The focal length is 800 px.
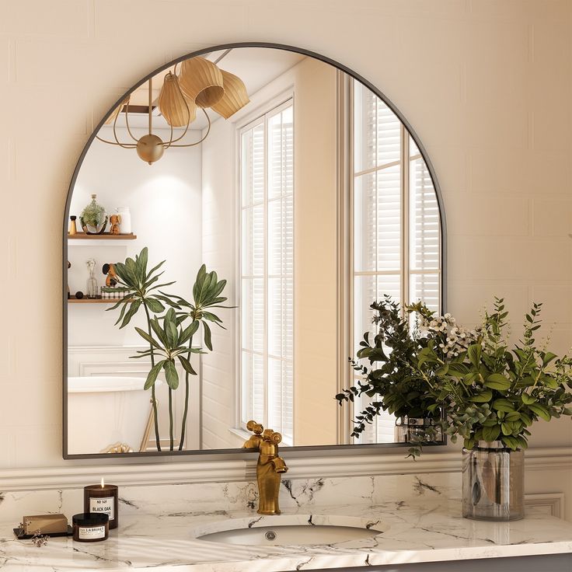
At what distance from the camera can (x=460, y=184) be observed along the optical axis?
2.14 metres

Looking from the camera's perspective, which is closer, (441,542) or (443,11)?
(441,542)

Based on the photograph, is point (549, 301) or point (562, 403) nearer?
point (562, 403)

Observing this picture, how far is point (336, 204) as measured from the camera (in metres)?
2.03

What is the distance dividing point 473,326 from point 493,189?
0.38 metres

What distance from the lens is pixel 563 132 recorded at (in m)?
2.21

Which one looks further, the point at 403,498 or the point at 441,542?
the point at 403,498

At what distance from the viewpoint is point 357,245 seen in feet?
6.70

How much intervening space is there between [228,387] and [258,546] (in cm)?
42

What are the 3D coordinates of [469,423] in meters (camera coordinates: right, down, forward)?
(0.42, 0.31, 1.81)

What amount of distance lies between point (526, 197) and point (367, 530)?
99cm

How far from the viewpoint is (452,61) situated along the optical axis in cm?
214

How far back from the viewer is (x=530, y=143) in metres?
2.19

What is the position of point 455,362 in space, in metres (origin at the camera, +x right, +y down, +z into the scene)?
(0.40, 0.18, 1.87)

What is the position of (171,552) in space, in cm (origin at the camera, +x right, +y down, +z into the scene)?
(-23, 54, 162)

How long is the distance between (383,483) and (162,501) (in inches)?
22.4

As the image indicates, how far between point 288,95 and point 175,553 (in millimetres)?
1119

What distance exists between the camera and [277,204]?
200 centimetres

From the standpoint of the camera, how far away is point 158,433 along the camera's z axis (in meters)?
1.93

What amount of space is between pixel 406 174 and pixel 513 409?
0.66m

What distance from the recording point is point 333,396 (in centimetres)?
203
